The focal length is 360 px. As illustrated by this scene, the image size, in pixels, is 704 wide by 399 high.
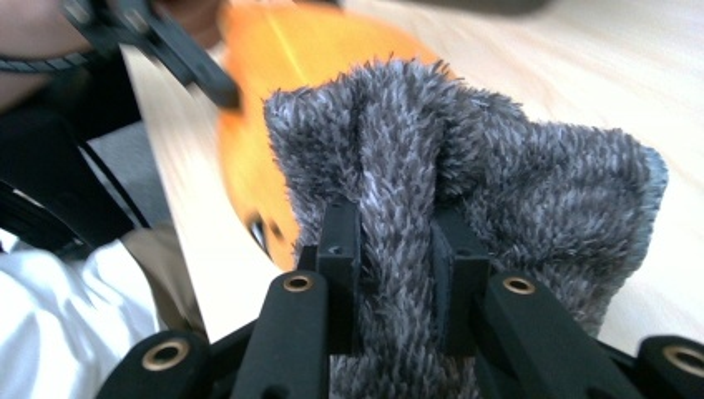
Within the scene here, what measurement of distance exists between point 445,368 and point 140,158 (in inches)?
66.49

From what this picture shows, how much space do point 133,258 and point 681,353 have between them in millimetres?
384

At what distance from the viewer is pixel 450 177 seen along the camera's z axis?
0.287 feet

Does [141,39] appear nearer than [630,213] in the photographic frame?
No

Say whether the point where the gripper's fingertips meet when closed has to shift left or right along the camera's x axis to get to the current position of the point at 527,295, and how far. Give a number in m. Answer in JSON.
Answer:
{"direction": "right", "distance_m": 0.023}

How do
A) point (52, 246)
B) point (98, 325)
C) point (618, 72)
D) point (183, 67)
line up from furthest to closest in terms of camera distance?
point (52, 246)
point (98, 325)
point (618, 72)
point (183, 67)

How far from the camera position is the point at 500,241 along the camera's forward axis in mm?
92

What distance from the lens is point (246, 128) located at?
0.147 meters

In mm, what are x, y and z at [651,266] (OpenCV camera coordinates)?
(134, 30, 160)

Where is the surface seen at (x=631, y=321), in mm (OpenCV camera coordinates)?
(117, 51, 150)

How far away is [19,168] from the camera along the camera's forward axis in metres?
0.381

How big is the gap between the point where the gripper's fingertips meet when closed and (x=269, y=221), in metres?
0.048

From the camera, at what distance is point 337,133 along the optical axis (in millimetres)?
85

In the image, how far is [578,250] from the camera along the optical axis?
88mm

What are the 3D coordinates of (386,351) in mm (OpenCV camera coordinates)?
(7, 33, 78)

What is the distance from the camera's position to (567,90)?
22.9 centimetres

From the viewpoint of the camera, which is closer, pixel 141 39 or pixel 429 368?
pixel 429 368

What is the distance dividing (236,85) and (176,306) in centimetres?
25.5

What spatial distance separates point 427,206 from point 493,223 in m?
0.021

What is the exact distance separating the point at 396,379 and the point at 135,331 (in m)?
0.284

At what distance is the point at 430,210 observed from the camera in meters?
0.084

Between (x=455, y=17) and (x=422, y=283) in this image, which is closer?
(x=422, y=283)

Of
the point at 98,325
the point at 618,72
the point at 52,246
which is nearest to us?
the point at 618,72

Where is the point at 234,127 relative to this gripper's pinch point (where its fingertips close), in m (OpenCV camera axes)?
(-0.057, -0.037, 0.038)

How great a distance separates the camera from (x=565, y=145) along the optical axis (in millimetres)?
88

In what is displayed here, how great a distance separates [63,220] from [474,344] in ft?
1.829

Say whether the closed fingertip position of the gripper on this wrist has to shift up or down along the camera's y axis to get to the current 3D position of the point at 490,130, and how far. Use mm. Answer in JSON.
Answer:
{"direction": "up", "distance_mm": 24}
